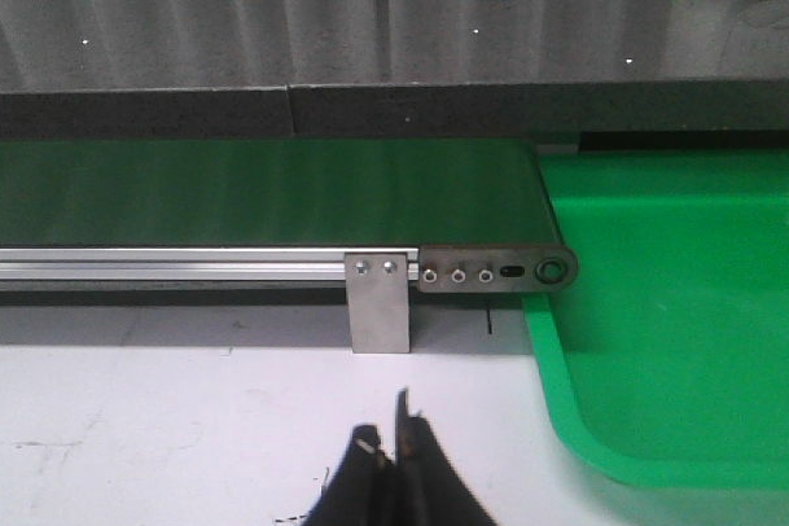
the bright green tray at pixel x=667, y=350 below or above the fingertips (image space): Above
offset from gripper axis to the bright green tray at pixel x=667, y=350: Right: 15.7cm / down: 8.5cm
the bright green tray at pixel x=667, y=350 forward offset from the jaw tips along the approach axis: 23.1cm
